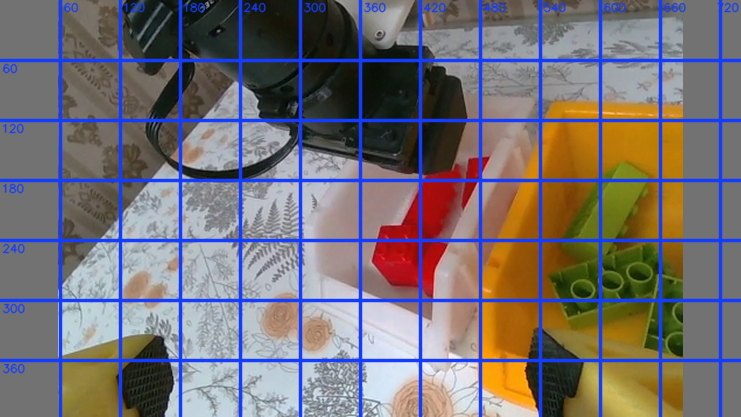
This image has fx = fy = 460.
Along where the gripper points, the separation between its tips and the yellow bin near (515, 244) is 14.2 cm.
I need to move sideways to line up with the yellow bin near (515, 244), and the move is 9.5 cm to the right.
